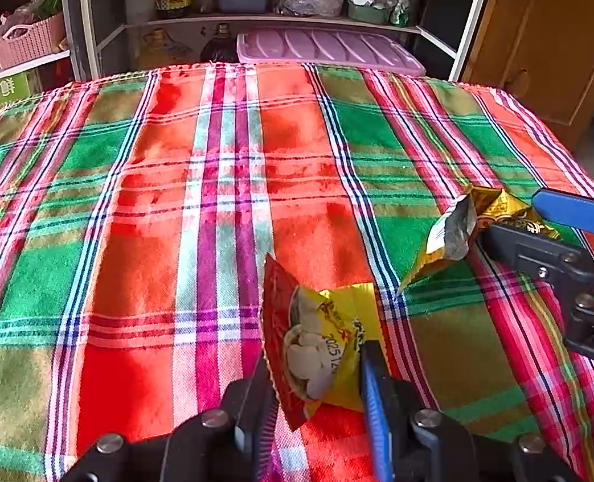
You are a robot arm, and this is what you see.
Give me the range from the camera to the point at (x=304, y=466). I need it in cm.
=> The depth is 9.5cm.
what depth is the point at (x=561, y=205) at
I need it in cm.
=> Somewhere near 15.0cm.
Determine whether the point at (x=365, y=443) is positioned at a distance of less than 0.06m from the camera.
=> no
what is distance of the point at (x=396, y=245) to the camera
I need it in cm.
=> Roughly 16.4cm from the viewpoint.
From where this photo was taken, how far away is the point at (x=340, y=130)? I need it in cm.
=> About 22.0cm.
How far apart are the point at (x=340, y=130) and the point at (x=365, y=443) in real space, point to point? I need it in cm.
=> Just about 18.4cm.
